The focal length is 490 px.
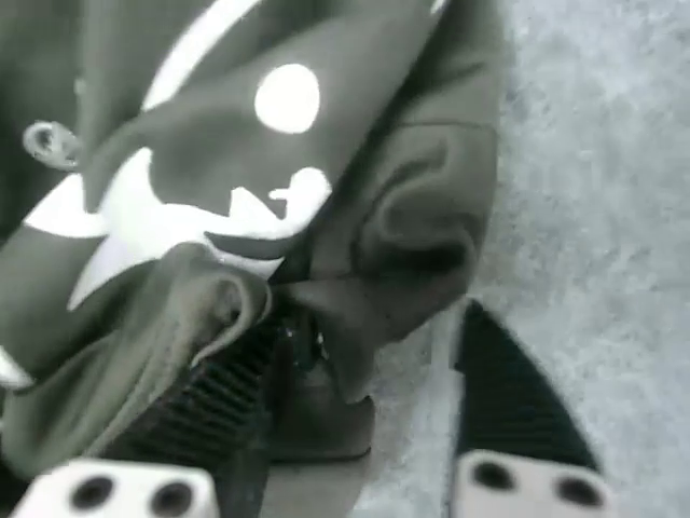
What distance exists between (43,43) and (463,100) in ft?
0.279

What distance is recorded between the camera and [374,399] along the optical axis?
0.157 m

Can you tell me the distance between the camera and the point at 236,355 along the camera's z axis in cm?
10.8

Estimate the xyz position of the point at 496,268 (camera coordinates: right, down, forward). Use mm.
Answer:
(41, 4, 128)

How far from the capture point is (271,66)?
96 millimetres

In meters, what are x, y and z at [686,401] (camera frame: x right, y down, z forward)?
(0.107, 0.046, 0.150)

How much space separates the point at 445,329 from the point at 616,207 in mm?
53

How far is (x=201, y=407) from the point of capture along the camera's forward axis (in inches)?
3.69

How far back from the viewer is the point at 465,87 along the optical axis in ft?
0.325

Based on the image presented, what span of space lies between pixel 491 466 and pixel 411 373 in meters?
0.073

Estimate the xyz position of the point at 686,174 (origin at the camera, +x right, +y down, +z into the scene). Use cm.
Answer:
(8.0, -1.8, 11.2)

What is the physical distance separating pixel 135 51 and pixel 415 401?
123 mm

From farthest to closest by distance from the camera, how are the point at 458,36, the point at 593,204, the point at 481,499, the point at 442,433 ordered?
the point at 442,433 → the point at 593,204 → the point at 458,36 → the point at 481,499

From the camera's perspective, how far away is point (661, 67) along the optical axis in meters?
0.101

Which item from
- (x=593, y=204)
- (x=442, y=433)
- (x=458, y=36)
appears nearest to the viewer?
(x=458, y=36)

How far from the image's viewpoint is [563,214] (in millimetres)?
119

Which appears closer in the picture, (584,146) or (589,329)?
(584,146)

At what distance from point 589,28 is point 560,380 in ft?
0.322

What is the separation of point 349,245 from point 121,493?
2.64 inches

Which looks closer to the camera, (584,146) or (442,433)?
(584,146)

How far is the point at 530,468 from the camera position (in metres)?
0.076

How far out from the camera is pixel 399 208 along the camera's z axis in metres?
0.107

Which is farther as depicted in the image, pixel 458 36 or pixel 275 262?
pixel 275 262
